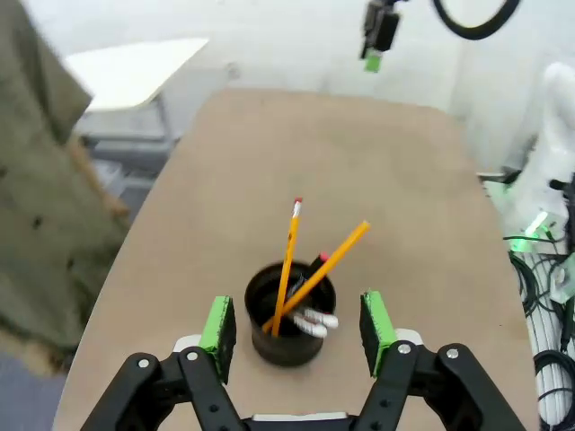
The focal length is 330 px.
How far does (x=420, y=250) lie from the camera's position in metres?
0.441

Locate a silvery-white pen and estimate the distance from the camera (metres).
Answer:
[311,328], 0.255 metres

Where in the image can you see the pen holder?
(290,337)

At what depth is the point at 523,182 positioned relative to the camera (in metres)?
0.616

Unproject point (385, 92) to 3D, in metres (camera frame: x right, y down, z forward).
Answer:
(0.545, -0.706, 1.648)

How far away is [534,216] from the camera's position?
0.599 m

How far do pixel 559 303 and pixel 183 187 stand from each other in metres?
0.798

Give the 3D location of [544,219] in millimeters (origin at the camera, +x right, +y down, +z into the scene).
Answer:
(602, -1, 591)

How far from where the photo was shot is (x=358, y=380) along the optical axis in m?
0.323

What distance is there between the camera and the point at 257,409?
30.1 centimetres

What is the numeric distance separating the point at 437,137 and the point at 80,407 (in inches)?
31.11

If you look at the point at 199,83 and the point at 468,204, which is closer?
the point at 468,204

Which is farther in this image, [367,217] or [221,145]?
[221,145]

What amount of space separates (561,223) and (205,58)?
1806 mm

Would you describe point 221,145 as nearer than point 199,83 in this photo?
Yes

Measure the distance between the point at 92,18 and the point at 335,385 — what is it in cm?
219.5

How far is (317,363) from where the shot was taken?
1.106 feet

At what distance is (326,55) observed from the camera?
1.556 m

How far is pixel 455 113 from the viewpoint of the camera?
64.50 inches
